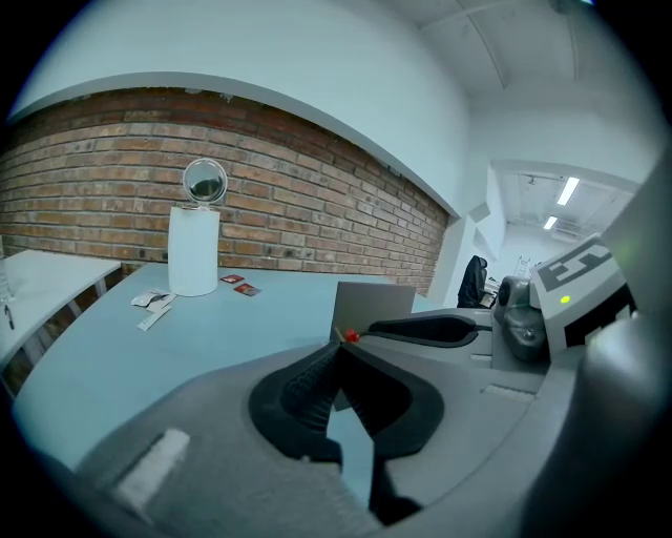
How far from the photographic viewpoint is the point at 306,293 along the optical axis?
508 mm

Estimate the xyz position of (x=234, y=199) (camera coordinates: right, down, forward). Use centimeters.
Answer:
(-37.8, -25.2, 50.0)

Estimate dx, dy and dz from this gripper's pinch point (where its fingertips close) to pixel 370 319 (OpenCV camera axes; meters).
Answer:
(0.041, 0.025, 0.116)

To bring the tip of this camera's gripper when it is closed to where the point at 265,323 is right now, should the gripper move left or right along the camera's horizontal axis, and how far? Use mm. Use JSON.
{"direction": "left", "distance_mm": 163}

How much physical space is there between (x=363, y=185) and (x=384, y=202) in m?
0.181

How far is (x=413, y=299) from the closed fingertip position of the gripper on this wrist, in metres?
0.198

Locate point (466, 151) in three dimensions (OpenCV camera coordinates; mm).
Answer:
(1244, -1108, 1060)

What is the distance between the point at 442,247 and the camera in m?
1.397

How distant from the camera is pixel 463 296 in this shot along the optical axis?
5.855ft

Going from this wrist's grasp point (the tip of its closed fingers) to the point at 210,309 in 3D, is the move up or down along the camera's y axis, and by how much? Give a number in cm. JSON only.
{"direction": "down", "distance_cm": 4.2}

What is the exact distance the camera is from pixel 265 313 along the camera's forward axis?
346mm

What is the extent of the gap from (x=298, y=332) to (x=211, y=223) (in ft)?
1.100

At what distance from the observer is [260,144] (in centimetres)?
47.8

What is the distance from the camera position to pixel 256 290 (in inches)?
17.46

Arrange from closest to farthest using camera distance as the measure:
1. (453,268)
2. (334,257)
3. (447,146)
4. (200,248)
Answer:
1. (200,248)
2. (334,257)
3. (447,146)
4. (453,268)

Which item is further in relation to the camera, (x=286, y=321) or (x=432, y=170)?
(x=432, y=170)

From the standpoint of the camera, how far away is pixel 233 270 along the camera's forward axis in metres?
0.544

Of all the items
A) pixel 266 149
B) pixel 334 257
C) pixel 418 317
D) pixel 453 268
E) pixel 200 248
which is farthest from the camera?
pixel 453 268

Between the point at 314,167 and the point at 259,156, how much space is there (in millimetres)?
230

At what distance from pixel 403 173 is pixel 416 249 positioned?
59.6 centimetres

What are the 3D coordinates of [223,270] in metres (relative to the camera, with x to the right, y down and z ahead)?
(-0.425, 0.013, 0.518)

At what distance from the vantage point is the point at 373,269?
0.973 m

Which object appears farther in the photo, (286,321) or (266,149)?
(266,149)

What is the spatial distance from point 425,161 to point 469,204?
78.8 cm

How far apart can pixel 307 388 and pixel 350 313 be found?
0.482 feet

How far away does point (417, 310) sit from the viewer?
1.828ft

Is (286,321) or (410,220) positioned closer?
(286,321)
